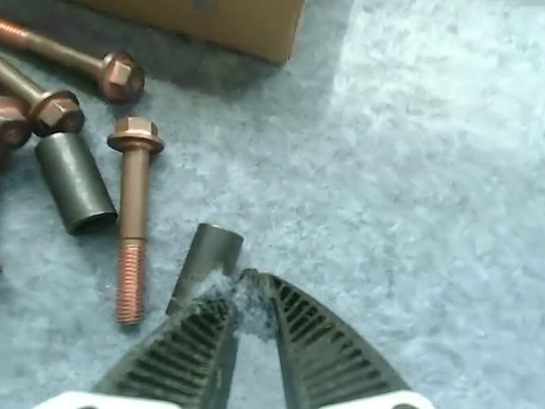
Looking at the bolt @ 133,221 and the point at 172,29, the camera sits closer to the bolt @ 133,221.
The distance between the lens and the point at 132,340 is 14.7 centimeters.
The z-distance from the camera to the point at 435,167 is 17.8 centimeters.
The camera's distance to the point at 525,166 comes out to 18.4 centimeters.
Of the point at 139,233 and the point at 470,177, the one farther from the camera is the point at 470,177.
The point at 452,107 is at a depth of 18.7 centimeters.
